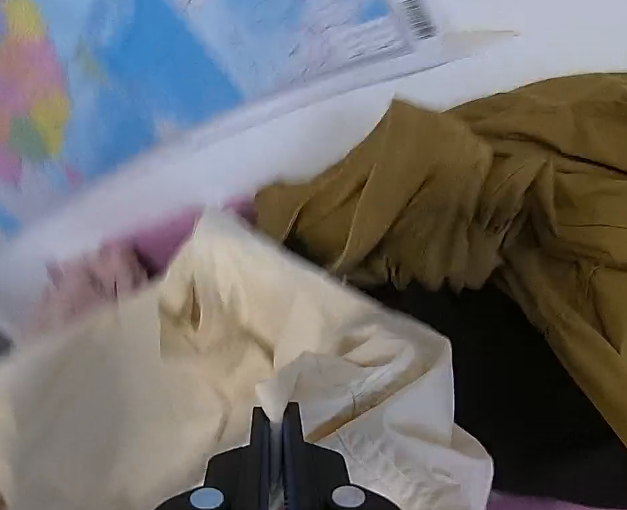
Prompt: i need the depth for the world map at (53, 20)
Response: 24.4 cm

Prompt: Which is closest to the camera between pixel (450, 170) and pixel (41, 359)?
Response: pixel (450, 170)

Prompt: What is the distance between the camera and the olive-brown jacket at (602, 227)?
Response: 17.5 cm

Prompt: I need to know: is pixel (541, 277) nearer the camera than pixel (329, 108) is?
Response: yes

